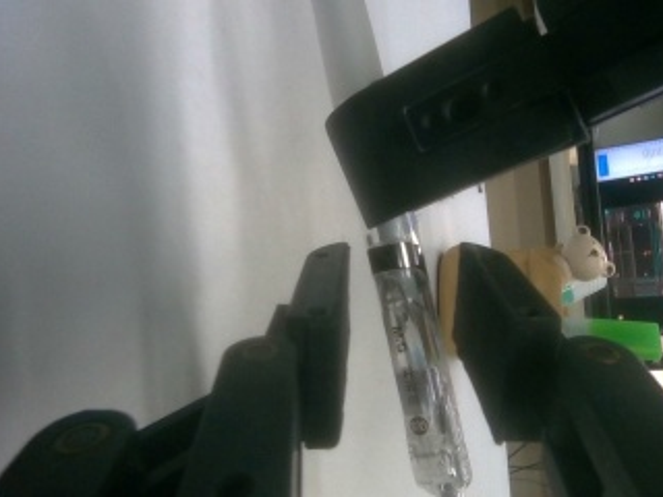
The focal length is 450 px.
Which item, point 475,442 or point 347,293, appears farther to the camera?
point 475,442

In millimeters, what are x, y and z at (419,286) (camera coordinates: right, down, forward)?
(19, 8, 95)

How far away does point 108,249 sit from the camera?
0.10 metres

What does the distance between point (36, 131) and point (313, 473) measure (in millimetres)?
130

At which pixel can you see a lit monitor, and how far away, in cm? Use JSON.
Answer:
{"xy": [661, 222], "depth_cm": 146.0}

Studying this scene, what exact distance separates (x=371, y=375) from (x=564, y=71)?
6.45 inches

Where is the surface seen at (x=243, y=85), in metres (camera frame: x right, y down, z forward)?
(-0.027, -0.050, 0.141)

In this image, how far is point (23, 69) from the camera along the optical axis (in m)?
0.09

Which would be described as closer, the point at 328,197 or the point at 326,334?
the point at 326,334

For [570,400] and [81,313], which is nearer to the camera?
[570,400]

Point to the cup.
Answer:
(533,272)

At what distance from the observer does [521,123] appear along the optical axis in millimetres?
69

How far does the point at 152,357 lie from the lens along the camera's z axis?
0.343 feet

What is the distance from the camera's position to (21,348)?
82 millimetres

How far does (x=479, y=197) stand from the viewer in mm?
459

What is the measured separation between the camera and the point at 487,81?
0.228 ft

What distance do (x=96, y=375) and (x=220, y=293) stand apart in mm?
39

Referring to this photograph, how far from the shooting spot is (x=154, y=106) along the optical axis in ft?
0.36

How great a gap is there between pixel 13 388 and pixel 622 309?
1.78 m
